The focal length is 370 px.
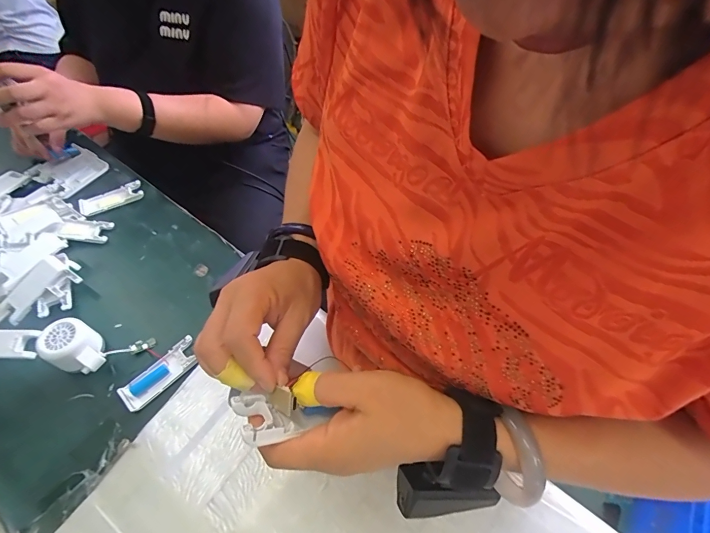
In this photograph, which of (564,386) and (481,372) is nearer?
(564,386)

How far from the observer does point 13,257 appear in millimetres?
557

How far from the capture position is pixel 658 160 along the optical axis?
149 mm

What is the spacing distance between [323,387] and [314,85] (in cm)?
26.1

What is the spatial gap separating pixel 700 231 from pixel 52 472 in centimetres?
62.2

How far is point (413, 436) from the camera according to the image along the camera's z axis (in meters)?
0.230

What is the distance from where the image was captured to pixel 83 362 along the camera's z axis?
1.539 ft

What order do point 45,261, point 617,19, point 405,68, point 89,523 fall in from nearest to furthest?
point 617,19
point 405,68
point 89,523
point 45,261

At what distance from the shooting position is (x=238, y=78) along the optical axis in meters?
0.809

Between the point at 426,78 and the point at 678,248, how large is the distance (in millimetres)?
142

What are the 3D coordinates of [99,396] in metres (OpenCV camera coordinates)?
(-0.332, 0.168, 0.483)

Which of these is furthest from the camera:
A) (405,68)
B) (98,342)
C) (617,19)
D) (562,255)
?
(98,342)

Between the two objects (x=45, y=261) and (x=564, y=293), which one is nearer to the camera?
(x=564, y=293)

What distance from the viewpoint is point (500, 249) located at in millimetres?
195

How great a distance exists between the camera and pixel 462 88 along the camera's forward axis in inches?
7.06

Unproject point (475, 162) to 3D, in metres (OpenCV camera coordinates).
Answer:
(0.059, -0.051, 0.182)

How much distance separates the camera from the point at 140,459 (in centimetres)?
42.9

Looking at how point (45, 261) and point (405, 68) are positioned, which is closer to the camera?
point (405, 68)

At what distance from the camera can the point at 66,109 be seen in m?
0.589

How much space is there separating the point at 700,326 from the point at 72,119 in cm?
80.1

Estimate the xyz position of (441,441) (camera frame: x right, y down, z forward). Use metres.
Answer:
(0.054, 0.109, 0.230)

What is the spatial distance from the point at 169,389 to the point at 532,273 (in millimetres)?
467

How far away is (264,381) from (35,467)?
1.327 ft
